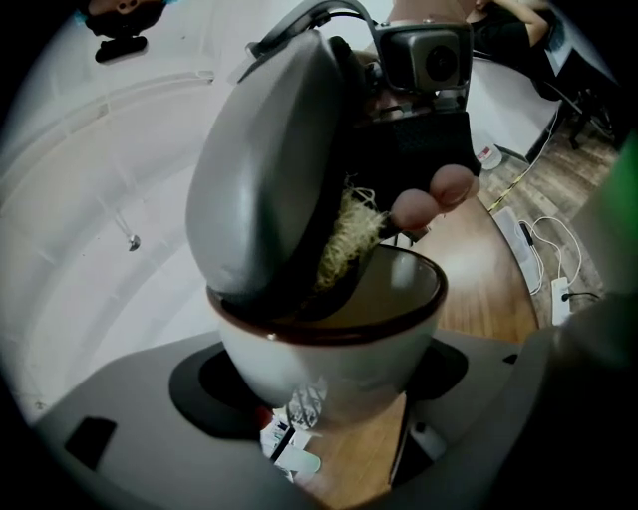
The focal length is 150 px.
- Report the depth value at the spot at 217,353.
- 0.2 feet
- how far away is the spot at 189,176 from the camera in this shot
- 5.9 feet
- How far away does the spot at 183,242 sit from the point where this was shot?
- 7.9 feet
